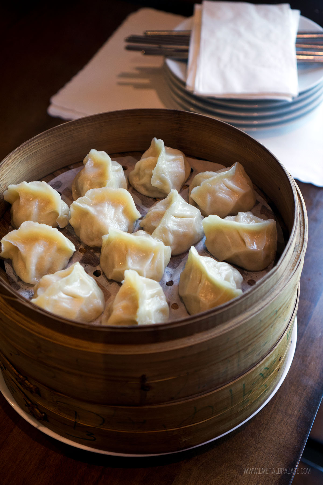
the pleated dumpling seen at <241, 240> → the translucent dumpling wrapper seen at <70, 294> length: 5.9 inches
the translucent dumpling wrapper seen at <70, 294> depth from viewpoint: 19.9 inches
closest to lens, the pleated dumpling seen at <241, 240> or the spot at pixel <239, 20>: the pleated dumpling seen at <241, 240>
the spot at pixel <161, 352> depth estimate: 17.0 inches
